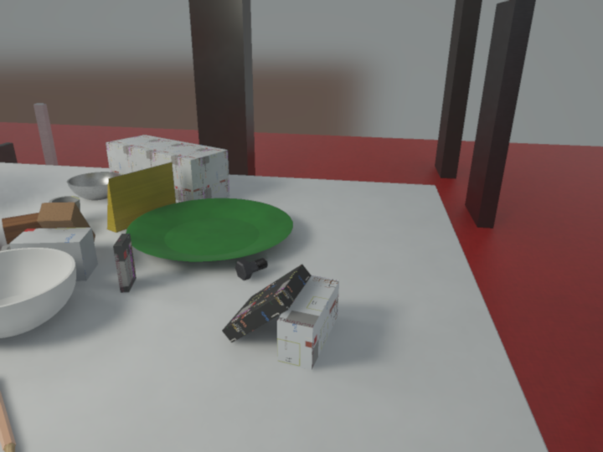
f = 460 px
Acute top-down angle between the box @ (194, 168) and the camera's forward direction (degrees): 57
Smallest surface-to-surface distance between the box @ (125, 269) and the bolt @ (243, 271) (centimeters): 13.5
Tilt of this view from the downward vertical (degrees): 67
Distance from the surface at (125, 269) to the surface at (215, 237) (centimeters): 19.4
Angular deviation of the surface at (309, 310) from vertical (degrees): 90
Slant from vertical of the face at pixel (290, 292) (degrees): 41
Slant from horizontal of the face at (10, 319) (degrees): 78
